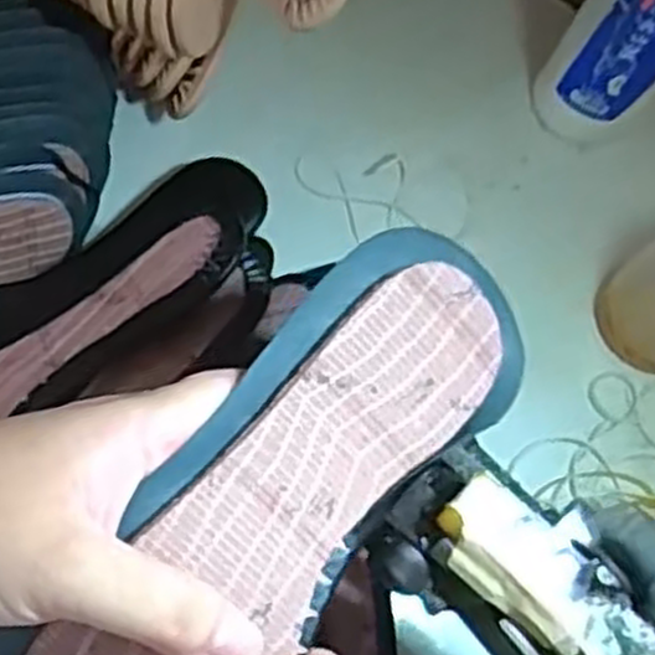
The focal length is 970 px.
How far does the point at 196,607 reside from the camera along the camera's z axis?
0.250 m

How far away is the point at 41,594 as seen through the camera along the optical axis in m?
0.233

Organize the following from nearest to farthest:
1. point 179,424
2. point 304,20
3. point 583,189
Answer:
point 179,424
point 304,20
point 583,189

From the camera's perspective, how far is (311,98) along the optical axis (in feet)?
1.820

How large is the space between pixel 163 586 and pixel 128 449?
3.9 cm

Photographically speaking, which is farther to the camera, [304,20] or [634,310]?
[634,310]

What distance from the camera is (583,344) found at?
0.534 meters

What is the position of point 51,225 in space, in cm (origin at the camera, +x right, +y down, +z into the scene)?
(-13.6, -5.1, 47.3)

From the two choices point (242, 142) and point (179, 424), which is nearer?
point (179, 424)

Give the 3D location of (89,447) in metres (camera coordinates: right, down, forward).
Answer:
(-0.064, 0.032, 0.255)

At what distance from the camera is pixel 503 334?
325 mm

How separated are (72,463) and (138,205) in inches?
11.12

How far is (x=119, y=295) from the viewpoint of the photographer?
411 mm

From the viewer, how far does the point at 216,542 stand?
0.269m

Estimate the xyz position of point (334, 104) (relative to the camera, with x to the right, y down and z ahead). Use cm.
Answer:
(0.2, -12.0, 55.5)

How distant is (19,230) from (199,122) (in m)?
0.126

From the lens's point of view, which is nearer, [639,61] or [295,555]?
[295,555]

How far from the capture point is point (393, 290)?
1.007 feet

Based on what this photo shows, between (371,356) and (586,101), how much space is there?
288 mm

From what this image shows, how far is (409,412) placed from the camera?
0.307 m

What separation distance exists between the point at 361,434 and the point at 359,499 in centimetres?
2.0

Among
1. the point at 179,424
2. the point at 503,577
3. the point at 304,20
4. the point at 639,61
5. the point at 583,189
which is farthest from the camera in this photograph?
the point at 583,189

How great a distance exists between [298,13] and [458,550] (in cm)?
22.8
